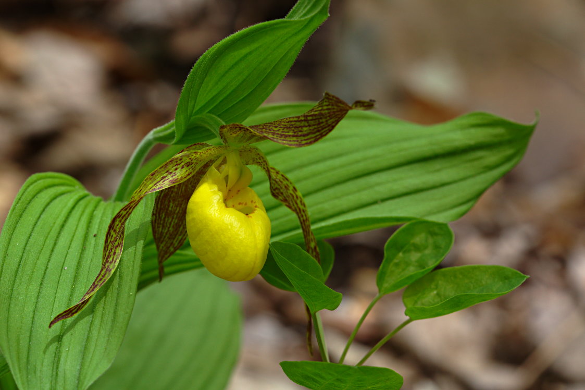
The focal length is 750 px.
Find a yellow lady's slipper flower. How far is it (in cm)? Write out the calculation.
Position in the image: (222, 198)
Opposite edges: (49, 324), (372, 101)
Apparent size = √((372 - 49)² + (324 - 101)²) = 393 px
Real size ≈ 12.0 cm
Distance from the camera = focal length × real size / apparent size = 750 × 12.0 / 393 = 22.9 cm
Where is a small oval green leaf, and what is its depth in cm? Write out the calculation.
Position in the image: (458, 289)
Opposite edges: (403, 303), (526, 276)
Apparent size = √((526 - 403)² + (303 - 276)²) = 126 px
Real size ≈ 3.5 cm
Distance from the camera = focal length × real size / apparent size = 750 × 3.5 / 126 = 20.8 cm
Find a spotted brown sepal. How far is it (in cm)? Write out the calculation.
Position in the image: (148, 185)
Opposite edges: (50, 326), (199, 143)
Apparent size = √((199 - 50)² + (326 - 143)²) = 236 px
Real size ≈ 7.1 cm
Distance from the camera = focal length × real size / apparent size = 750 × 7.1 / 236 = 22.6 cm
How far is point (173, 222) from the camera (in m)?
0.250
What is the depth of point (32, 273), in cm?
21.3
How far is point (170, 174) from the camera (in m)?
0.229
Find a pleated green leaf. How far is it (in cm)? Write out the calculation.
Position in the image: (384, 170)
Opposite edges: (141, 173), (524, 150)
Apparent size = √((524 - 141)² + (173 - 150)²) = 384 px
Real size ≈ 14.6 cm
Distance from the camera = focal length × real size / apparent size = 750 × 14.6 / 384 = 28.5 cm
